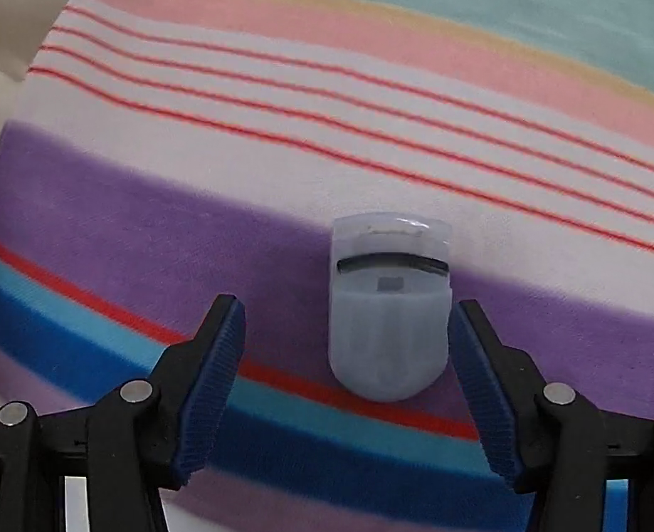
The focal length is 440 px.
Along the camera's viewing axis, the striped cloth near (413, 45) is 164mm out.
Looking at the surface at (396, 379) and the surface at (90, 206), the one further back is the surface at (90, 206).
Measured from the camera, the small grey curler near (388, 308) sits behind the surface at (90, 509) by 79mm.
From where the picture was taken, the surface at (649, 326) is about 135mm away.
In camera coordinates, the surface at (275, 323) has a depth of 144mm.
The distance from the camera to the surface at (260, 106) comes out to 161mm.
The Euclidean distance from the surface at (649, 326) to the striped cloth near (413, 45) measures 150mm.
